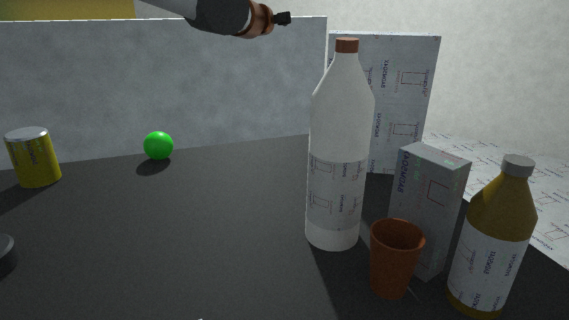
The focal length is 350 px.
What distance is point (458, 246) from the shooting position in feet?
1.445

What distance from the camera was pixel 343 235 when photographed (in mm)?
534

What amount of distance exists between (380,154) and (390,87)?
14.7 centimetres

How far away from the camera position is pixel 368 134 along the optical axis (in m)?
0.477

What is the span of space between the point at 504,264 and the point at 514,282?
0.133 m

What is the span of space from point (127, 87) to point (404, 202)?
0.917 meters

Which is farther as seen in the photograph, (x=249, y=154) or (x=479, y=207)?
(x=249, y=154)

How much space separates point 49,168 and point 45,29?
47.0cm

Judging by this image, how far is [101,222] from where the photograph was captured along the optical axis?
1.999 ft

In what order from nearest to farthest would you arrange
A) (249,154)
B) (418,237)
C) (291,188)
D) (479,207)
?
(479,207)
(418,237)
(291,188)
(249,154)

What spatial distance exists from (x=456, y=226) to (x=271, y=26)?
0.463 meters

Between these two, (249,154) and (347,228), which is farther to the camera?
(249,154)

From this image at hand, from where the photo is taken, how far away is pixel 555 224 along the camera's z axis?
5.955ft

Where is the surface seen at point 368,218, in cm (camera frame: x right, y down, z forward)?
(14.9, 10.5, 62.5)

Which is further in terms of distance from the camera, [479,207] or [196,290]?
[196,290]

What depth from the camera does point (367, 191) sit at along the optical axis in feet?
2.326

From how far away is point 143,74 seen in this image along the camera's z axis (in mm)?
1069

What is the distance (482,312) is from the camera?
43.1cm

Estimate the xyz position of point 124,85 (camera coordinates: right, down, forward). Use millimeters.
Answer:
(-488, -227, 1065)

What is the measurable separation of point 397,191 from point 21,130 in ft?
2.363

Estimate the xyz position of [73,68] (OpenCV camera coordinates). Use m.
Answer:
(-0.606, -0.261, 1.004)

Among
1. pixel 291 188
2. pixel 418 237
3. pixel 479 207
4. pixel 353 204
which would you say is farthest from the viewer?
pixel 291 188

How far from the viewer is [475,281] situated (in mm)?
418
